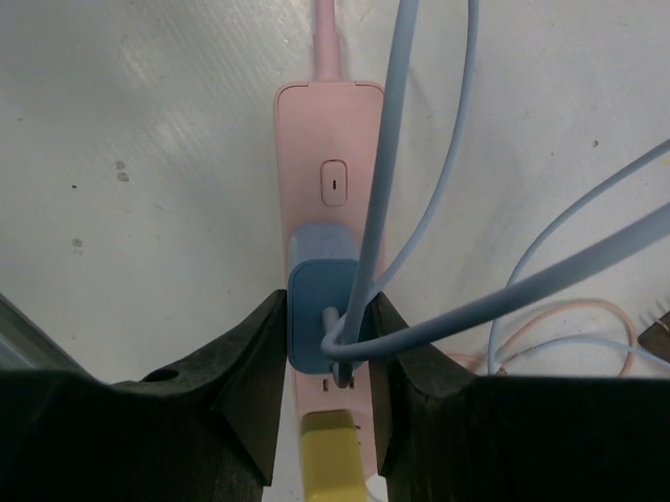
the spot at (232, 279) behind the spot at (158, 94) (depth): 34 millimetres
the spot at (258, 28) z-depth: 165 millimetres
the spot at (574, 315) distance from lens: 239 millimetres
the spot at (16, 243) camera distance: 184 millimetres
the spot at (516, 44) distance to camera: 180 millimetres
depth reading for the spot at (453, 248): 213 millimetres
